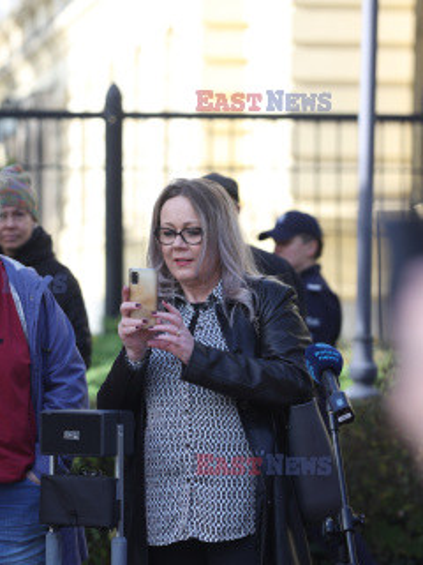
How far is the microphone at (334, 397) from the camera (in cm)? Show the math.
Opposite edges: (321, 342), (338, 424)
True size across the view ≈ 29.9 cm
Apparent size = √((338 − 321)² + (424 − 342)²) = 84 px
Focal length ≈ 2280 px
Depth = focal length × true size ÷ apparent size = 2280 × 29.9 ÷ 84 = 811.6 cm
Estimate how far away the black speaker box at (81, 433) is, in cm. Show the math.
Opposite edges: (39, 432), (134, 434)
True size across the view ≈ 26.8 cm
Apparent size = √((134 − 39)² + (434 − 432)²) = 95 px
Depth = focal length × true size ÷ apparent size = 2280 × 26.8 ÷ 95 = 643.2 cm
